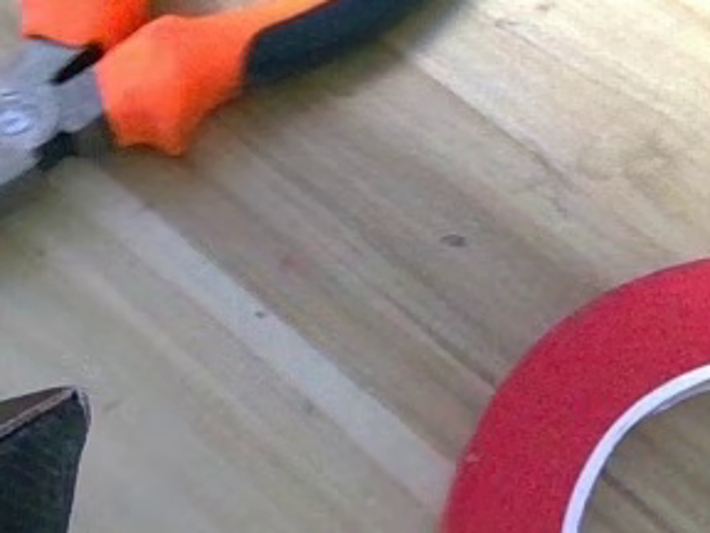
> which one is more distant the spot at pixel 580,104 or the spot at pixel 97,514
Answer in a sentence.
The spot at pixel 580,104 is further.
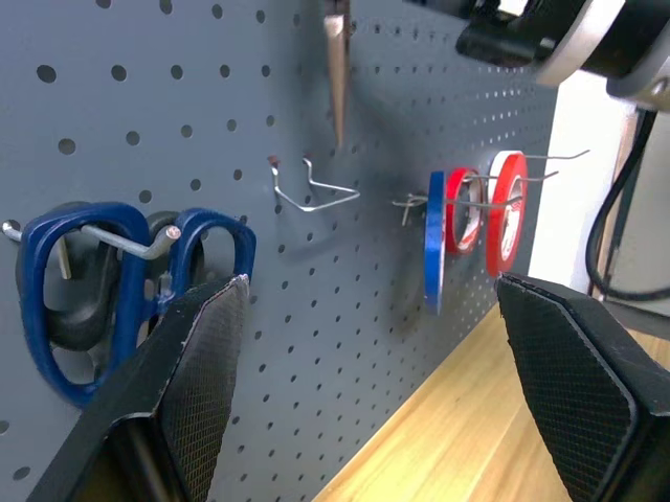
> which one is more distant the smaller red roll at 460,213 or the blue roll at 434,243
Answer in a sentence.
The smaller red roll is further.
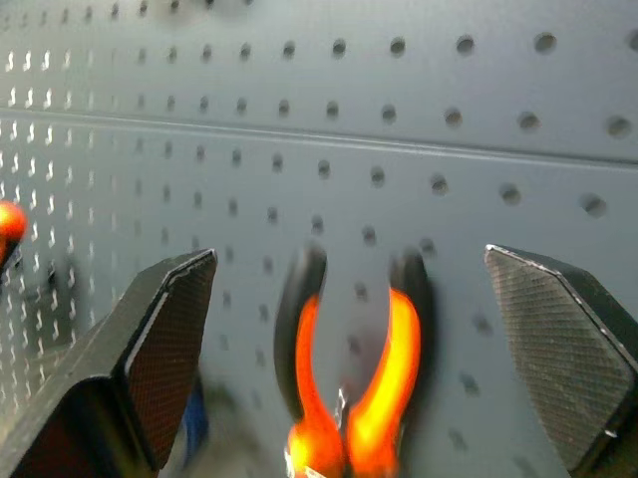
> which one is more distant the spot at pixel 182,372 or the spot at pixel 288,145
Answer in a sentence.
The spot at pixel 288,145 is further.
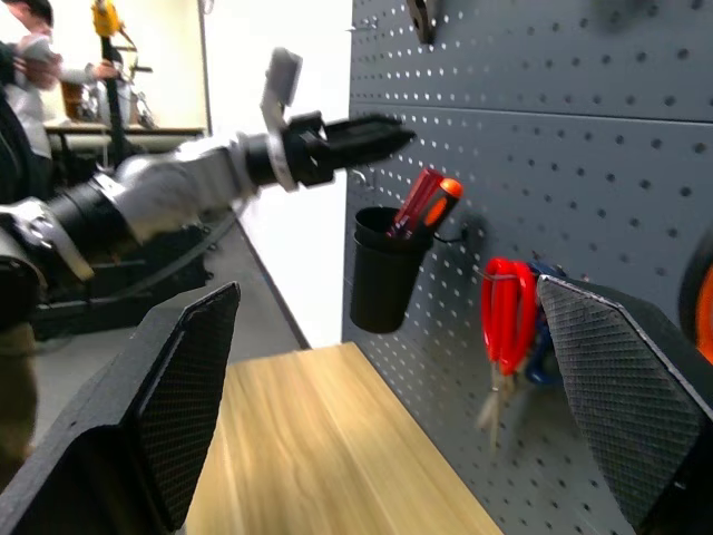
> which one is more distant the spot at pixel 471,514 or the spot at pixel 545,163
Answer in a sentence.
The spot at pixel 471,514 is further.
